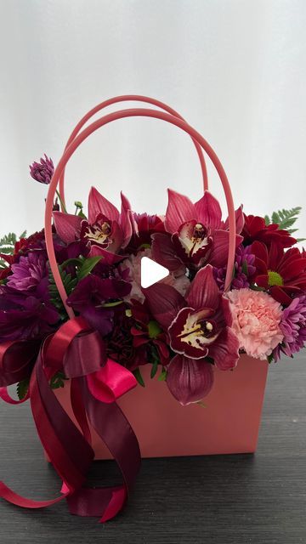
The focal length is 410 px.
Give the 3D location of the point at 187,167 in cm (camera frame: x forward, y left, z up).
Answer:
(130, -11, 33)

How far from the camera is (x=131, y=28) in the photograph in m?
1.14

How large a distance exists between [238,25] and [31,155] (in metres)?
0.71

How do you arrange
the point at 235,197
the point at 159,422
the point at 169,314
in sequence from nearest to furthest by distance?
1. the point at 169,314
2. the point at 159,422
3. the point at 235,197

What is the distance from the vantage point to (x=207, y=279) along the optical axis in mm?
464

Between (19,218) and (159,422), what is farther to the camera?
(19,218)

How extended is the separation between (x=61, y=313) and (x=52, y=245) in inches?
3.7

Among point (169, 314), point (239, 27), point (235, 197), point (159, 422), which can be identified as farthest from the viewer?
point (235, 197)

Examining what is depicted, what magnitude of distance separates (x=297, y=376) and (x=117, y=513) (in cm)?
39

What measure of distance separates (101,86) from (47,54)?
17 cm

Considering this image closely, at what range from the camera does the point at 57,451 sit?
1.63 feet

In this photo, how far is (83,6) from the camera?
1119mm

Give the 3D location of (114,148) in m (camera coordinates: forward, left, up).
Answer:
(1.27, 0.12, 0.38)

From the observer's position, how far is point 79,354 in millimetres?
455

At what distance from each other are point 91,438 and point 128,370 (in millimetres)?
142

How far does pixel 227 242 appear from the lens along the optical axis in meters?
0.50

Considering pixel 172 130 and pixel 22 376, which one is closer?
pixel 22 376

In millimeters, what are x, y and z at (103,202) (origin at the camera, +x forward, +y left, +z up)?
(581, 70, 98)

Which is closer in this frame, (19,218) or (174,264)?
(174,264)

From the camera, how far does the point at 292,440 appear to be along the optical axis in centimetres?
60

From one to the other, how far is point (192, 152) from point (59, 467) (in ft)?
3.35

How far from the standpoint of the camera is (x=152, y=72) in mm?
1184

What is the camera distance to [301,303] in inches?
19.1
